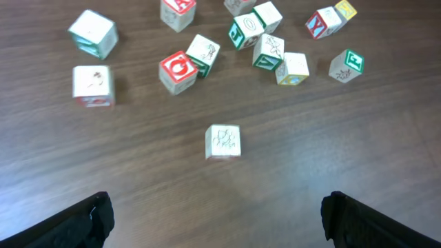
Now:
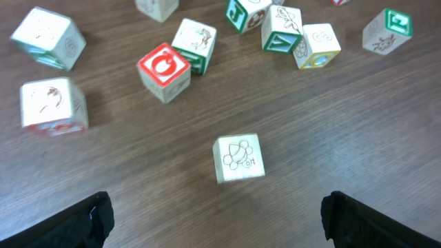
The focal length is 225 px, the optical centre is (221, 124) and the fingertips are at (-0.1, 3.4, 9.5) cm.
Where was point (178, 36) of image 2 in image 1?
[191, 47]
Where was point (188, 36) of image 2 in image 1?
[199, 48]
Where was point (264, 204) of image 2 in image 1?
[238, 179]
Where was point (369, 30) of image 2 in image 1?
[335, 63]
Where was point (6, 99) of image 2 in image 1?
[53, 74]
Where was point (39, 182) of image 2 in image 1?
[74, 140]
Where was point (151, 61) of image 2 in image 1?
[170, 63]
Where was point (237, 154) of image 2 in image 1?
[223, 138]
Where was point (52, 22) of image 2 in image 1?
[100, 22]
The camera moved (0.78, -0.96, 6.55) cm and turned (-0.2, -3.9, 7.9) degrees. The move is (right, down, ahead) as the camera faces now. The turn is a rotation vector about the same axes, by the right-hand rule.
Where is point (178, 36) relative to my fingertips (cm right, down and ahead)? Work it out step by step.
Same point in image 1: (191, 47)
Lens distortion: small
With the camera's turn undone = (191, 47) rotated by (0.2, 3.9, -7.9) degrees = (196, 51)
Parallax in x = 196 - 178 = 18 px
Pixels from centre = 196 - 221 = -25 px
Depth = (focal length * move right - pixels from centre * move ahead) / parallax = (225 * 0.78 - (-25) * 6.55) / 18 = (175.5 - (-163.75)) / 18 = 339.25 / 18 = 18.8 cm
Right of the camera = (x - centre x) * depth / focal length = (178 - 221) * 18.8 / 225 = -3.6 cm
Down from the camera = (y - centre y) * depth / focal length = (36 - 124) * 18.8 / 225 = -7.4 cm
From the fingertips = (right, down, depth) - fingertips = (-3.6, -7.4, 18.8) - (-0.1, 3.4, 9.5) = (-3.5, -10.8, 9.3) cm
Between the fingers? no
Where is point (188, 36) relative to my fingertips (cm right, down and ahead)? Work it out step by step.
Same point in image 1: (199, 48)
Lens distortion: small
With the camera's turn undone = (199, 48) rotated by (0.2, 3.9, -7.9) degrees = (204, 50)
Parallax in x = 204 - 188 = 16 px
Pixels from centre = 204 - 221 = -17 px
Depth = (focal length * move right - pixels from centre * move ahead) / parallax = (225 * 0.78 - (-17) * 6.55) / 16 = (175.5 - (-111.35)) / 16 = 286.85 / 16 = 17.9 cm
Right of the camera = (x - centre x) * depth / focal length = (188 - 221) * 17.9 / 225 = -2.6 cm
Down from the camera = (y - centre y) * depth / focal length = (36 - 124) * 17.9 / 225 = -7.0 cm
From the fingertips = (right, down, depth) - fingertips = (-2.6, -7.0, 17.9) - (-0.1, 3.4, 9.5) = (-2.5, -10.4, 8.4) cm
Between the fingers? no
